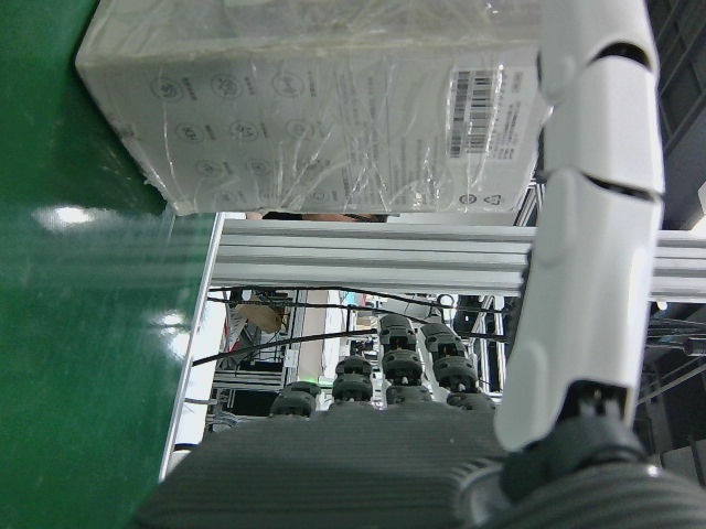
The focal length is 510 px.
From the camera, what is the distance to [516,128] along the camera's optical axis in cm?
18.2

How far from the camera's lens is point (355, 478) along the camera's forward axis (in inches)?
3.03

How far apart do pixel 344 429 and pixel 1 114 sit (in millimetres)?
130

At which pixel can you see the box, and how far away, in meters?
(321, 99), 0.175 meters

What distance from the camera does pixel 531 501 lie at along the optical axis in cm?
6.5

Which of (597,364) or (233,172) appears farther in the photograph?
(233,172)

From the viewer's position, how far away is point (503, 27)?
6.09 inches

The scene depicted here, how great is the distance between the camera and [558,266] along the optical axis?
72 millimetres

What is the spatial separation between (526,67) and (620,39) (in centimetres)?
8.6

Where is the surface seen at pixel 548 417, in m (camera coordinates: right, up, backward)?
(0.026, -0.020, -0.068)

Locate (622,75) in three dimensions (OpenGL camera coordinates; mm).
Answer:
(40, 29, -77)

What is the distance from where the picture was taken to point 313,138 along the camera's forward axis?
19.2cm

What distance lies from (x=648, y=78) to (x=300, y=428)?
8.0 cm

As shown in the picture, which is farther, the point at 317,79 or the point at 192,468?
the point at 317,79

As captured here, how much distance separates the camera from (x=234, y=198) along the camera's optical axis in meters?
0.227

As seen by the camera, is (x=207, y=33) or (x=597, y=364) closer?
(x=597, y=364)

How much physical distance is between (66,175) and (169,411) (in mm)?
137

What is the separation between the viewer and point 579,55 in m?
0.080
